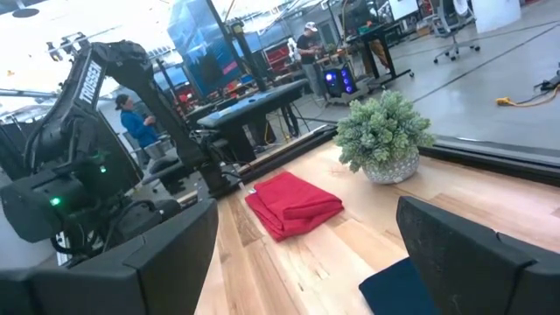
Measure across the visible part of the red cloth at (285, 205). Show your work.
Physical size ≈ 12.5 cm
Endpoints: (261, 221), (315, 186)
Apparent size = √((315 - 261)² + (221 - 186)²) = 64 px
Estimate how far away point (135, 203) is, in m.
0.447
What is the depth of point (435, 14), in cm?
474.9
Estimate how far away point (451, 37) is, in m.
4.784
